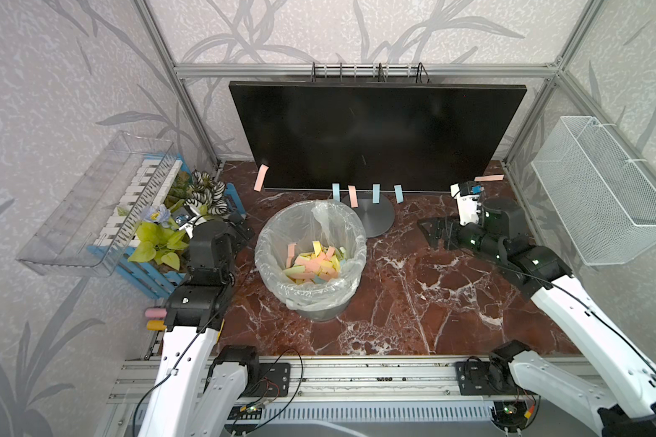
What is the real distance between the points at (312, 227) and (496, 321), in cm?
56.6
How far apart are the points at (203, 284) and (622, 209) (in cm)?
81.3
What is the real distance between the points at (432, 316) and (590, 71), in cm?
81.7
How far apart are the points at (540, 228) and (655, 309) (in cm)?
42.5
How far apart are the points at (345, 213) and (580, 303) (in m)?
0.468
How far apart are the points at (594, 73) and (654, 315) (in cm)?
62.6
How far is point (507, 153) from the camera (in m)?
1.248
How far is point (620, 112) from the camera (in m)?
0.776
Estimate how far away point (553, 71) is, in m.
0.962
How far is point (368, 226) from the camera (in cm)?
106.4
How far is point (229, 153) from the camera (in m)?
1.246
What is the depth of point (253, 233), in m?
0.671
